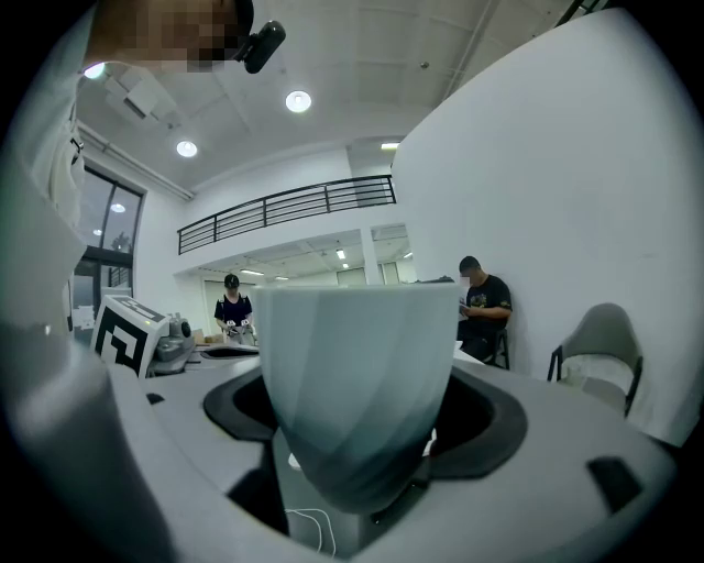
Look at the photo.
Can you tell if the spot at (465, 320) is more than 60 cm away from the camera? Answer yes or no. yes
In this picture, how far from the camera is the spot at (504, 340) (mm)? 983
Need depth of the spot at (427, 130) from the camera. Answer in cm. 165.4
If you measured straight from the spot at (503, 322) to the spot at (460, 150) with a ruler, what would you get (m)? 1.643
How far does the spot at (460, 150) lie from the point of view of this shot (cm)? 125.8
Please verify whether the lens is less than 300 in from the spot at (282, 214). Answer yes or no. yes
